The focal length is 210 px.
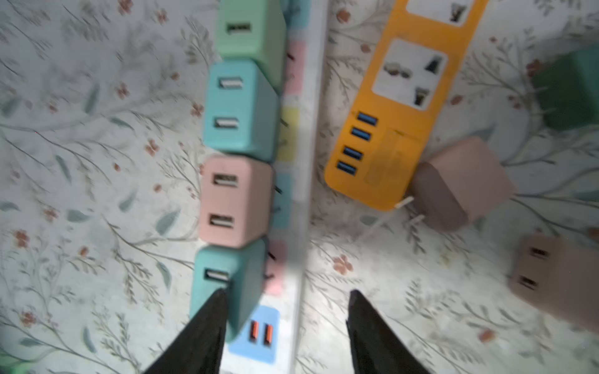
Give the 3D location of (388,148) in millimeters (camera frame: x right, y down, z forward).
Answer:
(61, -20, 130)

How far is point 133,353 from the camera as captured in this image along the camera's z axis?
19.2 centimetres

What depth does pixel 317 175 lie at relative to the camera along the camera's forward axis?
0.168m

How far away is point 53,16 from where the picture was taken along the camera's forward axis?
22.3 centimetres

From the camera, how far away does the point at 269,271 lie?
14.1cm

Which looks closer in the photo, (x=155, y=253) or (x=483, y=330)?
(x=483, y=330)

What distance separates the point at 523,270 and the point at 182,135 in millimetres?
269

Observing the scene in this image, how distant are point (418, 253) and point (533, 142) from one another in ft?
0.339

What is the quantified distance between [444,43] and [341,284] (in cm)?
16.5

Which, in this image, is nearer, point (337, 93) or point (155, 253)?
point (337, 93)

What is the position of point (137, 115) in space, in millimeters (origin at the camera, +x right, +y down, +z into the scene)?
(-145, -61, 200)

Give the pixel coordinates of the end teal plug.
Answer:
(213, 262)

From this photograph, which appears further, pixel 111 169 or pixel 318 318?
pixel 111 169

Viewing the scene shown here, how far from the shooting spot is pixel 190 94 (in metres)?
0.190

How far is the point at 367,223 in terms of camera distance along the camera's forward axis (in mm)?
160

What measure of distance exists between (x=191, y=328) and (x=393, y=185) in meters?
0.122

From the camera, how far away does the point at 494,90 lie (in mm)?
148

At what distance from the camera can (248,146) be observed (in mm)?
104
